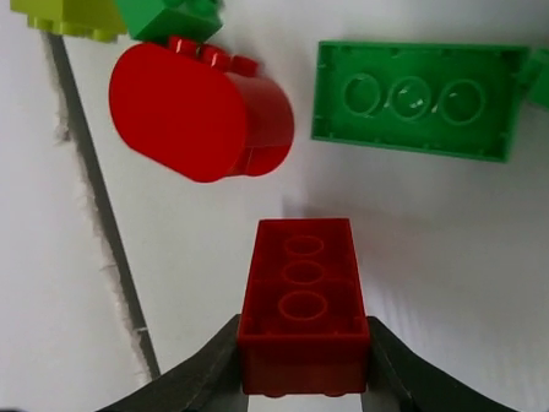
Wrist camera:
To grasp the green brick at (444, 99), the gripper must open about 0.032 m.
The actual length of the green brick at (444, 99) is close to 0.063 m.
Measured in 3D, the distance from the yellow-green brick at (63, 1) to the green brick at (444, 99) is 0.147 m.
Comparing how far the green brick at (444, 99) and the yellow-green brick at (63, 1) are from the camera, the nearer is the green brick.
